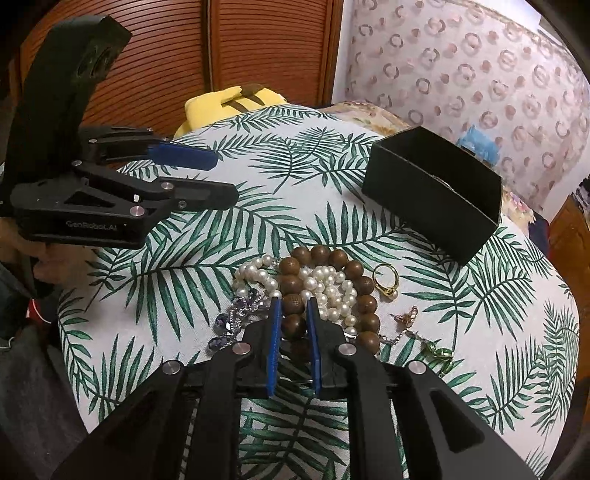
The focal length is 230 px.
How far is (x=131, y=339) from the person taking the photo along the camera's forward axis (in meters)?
0.118

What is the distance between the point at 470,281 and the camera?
0.509 feet

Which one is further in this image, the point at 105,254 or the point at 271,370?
the point at 105,254

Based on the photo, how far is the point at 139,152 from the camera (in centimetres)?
13.2

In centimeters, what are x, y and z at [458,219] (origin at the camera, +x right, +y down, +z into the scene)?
(13.1, -2.4, 14.5)

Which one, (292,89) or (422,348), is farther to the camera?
(292,89)

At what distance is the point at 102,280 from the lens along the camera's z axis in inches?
5.61

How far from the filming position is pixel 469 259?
0.153 meters

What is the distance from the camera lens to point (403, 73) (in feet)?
4.440

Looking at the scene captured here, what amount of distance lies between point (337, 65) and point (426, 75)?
877 millimetres

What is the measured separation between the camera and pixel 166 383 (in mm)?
56

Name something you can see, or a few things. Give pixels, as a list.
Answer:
- wooden bead bracelet (295, 292)
- gold ring (385, 283)

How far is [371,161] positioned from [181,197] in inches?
6.23

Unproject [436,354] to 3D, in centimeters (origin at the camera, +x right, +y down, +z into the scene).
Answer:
(9.4, 6.9, 11.6)

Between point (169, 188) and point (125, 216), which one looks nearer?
point (125, 216)

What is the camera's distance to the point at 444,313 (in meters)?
0.139

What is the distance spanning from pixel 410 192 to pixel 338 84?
2.338 metres

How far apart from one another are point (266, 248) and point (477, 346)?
0.608 feet
